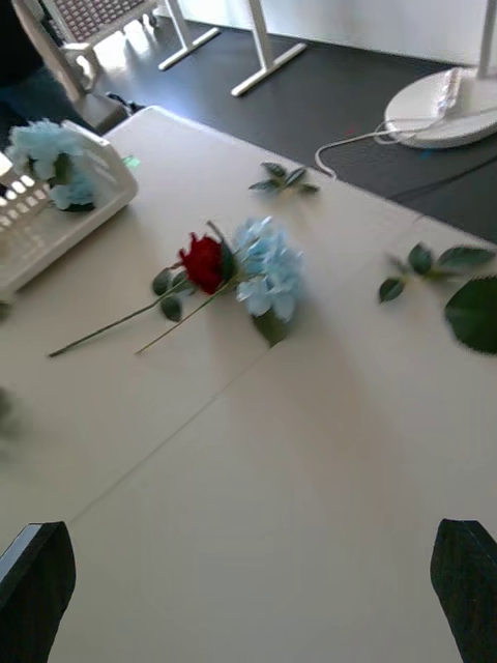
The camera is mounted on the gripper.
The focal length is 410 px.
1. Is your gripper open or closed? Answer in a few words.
It is open
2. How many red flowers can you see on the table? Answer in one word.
One
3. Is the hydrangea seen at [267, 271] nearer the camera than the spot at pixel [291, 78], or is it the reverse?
hydrangea seen at [267, 271]
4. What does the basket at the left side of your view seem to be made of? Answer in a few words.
White plastic
